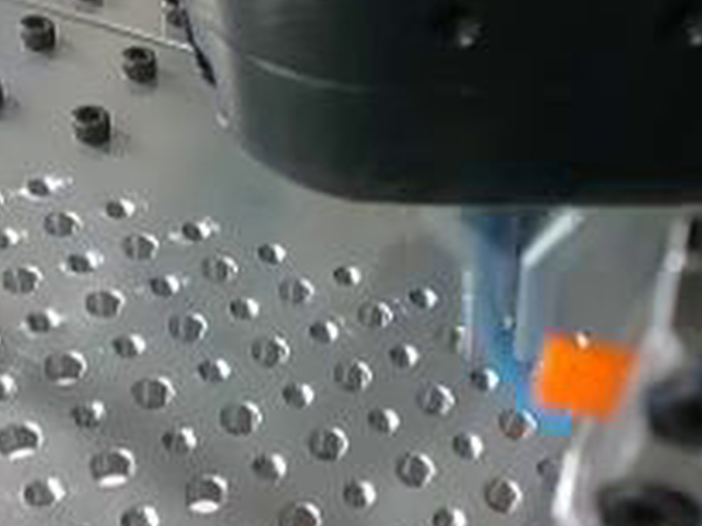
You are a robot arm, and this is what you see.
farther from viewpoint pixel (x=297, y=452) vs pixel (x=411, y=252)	Pixel (x=411, y=252).
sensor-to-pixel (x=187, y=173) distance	0.285 metres.
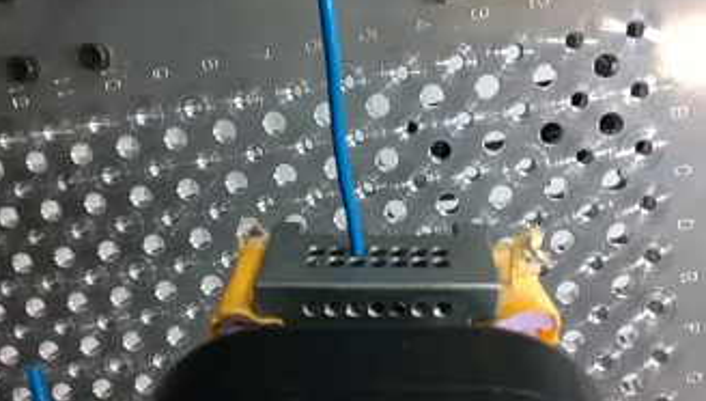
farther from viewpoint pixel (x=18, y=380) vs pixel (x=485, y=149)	Pixel (x=18, y=380).
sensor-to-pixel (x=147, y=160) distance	0.259 metres.
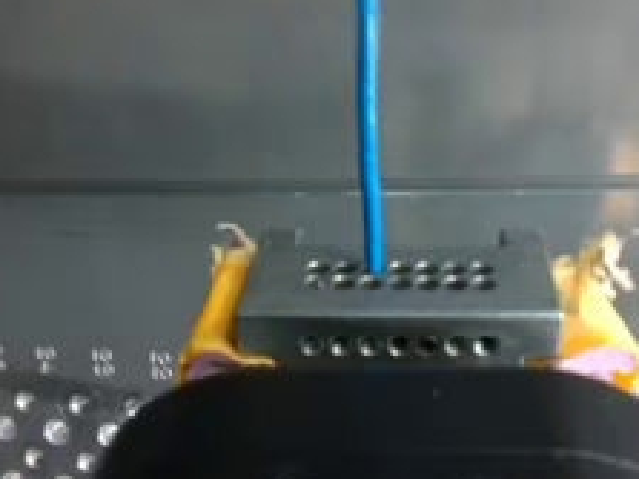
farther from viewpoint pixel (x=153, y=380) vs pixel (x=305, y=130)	Pixel (x=153, y=380).
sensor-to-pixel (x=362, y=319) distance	0.113 metres.
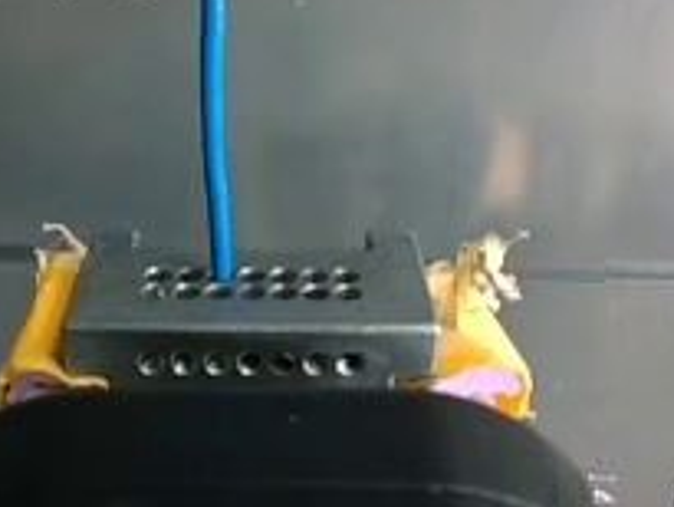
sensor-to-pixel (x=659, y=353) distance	0.239 metres.
